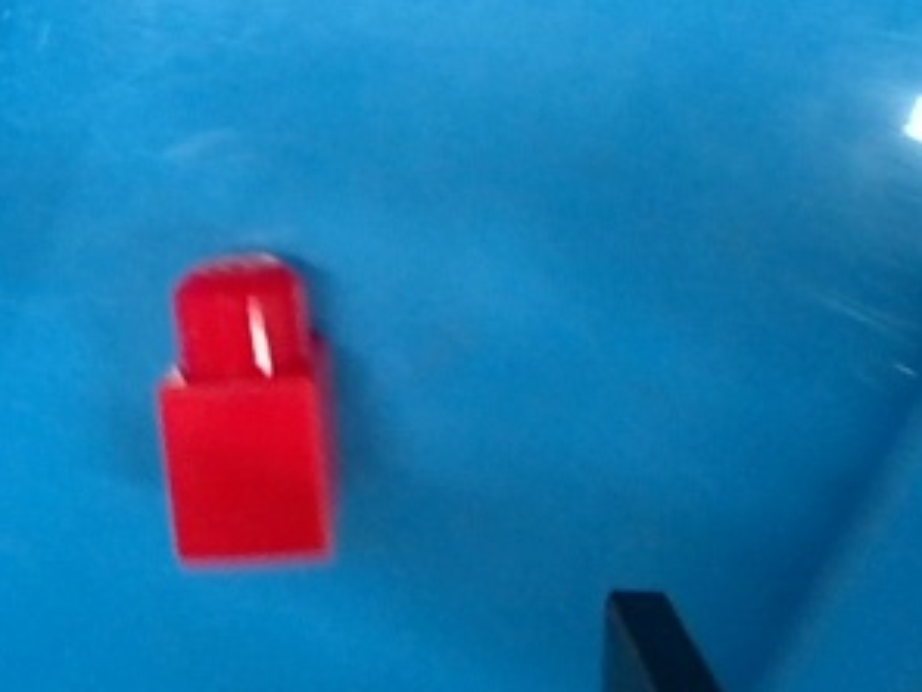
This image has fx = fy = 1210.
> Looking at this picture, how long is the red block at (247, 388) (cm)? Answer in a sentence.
The estimated length of the red block at (247, 388) is 5.9 cm.
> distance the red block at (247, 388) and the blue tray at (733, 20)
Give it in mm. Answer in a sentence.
Between the red block at (247, 388) and the blue tray at (733, 20), the distance is 120 mm.
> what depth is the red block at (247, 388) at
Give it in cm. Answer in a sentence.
In camera coordinates, the red block at (247, 388) has a depth of 22.8 cm.
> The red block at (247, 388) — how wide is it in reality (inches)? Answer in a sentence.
The red block at (247, 388) is roughly 1.2 in across.
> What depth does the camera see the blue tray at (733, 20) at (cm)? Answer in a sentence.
The range from the camera to the blue tray at (733, 20) is 24.0 cm.
